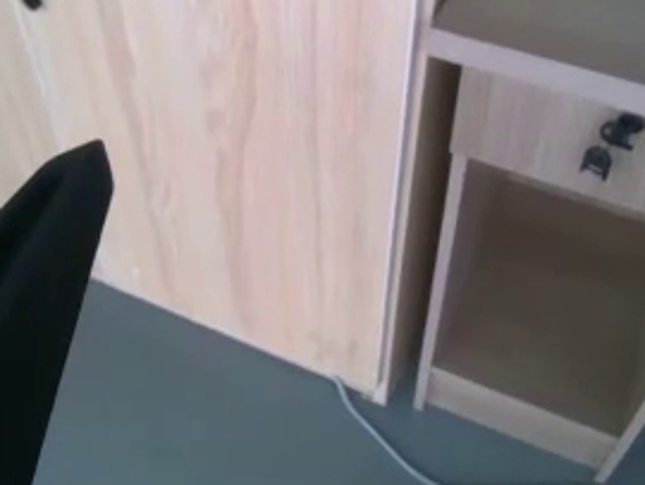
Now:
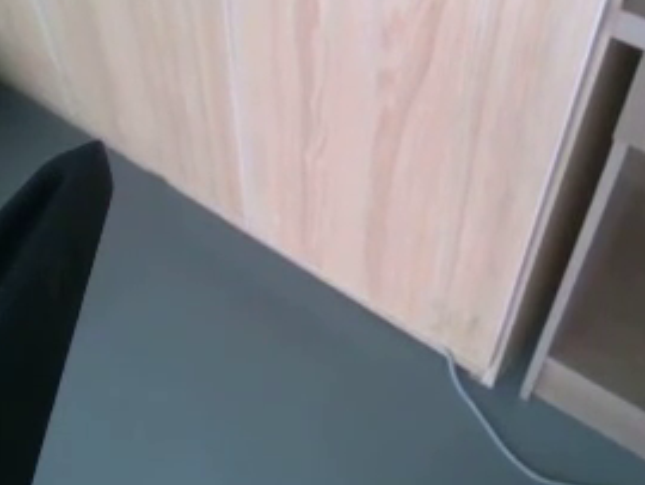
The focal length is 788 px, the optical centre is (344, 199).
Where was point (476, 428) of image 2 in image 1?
[376, 450]
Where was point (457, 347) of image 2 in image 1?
[342, 372]
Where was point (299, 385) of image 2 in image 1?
[188, 440]
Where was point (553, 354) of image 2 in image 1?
[437, 365]
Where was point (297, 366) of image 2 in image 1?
[183, 420]
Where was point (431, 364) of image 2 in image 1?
[320, 391]
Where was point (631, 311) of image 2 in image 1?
[508, 305]
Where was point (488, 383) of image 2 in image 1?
[380, 401]
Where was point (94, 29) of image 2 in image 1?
out of view
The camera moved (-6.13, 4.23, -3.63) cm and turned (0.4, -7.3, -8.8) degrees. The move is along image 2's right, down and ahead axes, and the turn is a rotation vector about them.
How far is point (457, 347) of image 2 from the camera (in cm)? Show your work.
Same point in image 1: (342, 372)
Lens distortion: small
Without the rotation = (342, 372) rotated by (-0.4, 7.3, 8.8) degrees = (415, 384)
Disparity in x = 415 - 457 = -42 px
Pixels from centre = 415 - 344 = 71 px
Depth = (focal length × move right - pixels from centre × move ahead) / disparity = (788 × (-6.13) - 71 × (-3.63)) / (-42) = (-4830.44 - (-257.73)) / (-42) = -4572.71 / (-42) = 108.9 cm
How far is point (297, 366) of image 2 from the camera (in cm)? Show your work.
Same point in image 1: (183, 420)
Lens distortion: small
Without the rotation = (183, 420) rotated by (-0.4, 7.3, 8.8) degrees = (253, 402)
Disparity in x = 253 - 297 = -44 px
Pixels from centre = 253 - 344 = -91 px
Depth = (focal length × move right - pixels from centre × move ahead) / disparity = (788 × (-6.13) - (-91) × (-3.63)) / (-44) = (-4830.44 - 330.33) / (-44) = -5160.77 / (-44) = 117.3 cm
